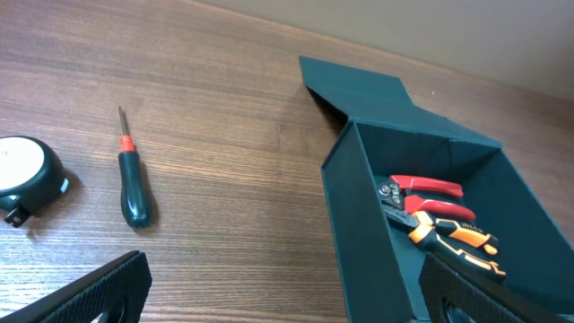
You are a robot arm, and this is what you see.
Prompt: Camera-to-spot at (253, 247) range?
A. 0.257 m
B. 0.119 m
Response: A.

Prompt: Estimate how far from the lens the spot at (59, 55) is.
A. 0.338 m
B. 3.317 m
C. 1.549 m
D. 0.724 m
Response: A.

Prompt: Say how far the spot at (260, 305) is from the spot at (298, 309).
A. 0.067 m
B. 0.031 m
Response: B.

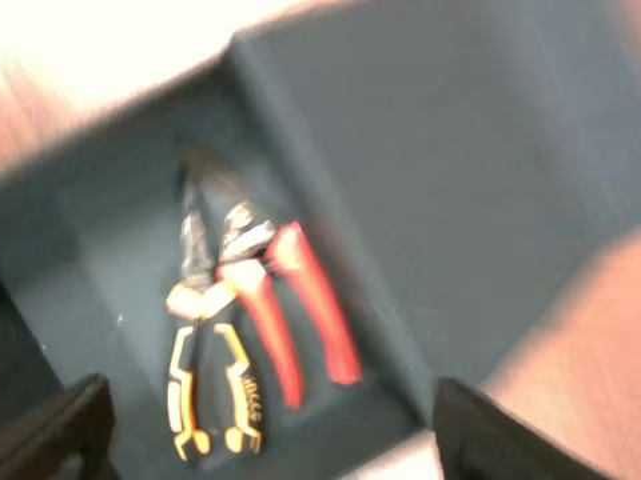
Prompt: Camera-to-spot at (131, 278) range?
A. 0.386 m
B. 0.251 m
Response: B.

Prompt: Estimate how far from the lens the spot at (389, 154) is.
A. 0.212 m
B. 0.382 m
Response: A.

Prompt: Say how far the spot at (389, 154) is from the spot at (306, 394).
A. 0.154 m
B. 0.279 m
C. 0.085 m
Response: A.

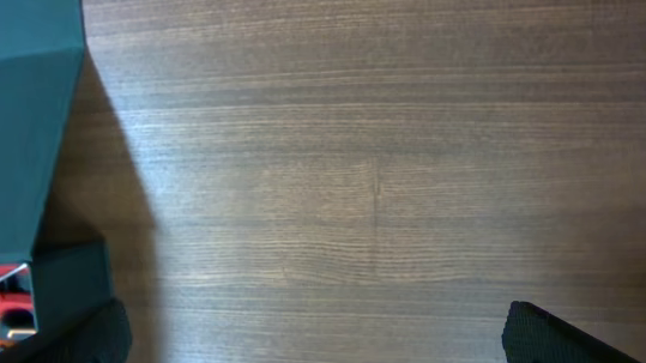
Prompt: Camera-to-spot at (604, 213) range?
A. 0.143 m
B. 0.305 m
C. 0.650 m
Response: B.

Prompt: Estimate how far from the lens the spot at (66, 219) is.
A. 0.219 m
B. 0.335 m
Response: B.

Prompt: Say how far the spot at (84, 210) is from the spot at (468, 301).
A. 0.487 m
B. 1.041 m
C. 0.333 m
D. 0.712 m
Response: C.

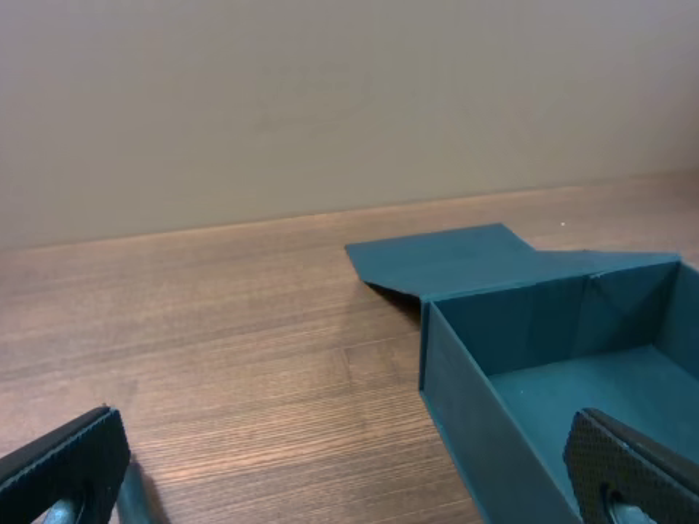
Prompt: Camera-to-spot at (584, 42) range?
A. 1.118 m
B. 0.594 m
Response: B.

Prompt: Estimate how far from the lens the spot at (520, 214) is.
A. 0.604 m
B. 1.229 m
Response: A.

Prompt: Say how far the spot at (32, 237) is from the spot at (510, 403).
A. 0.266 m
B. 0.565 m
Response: B.

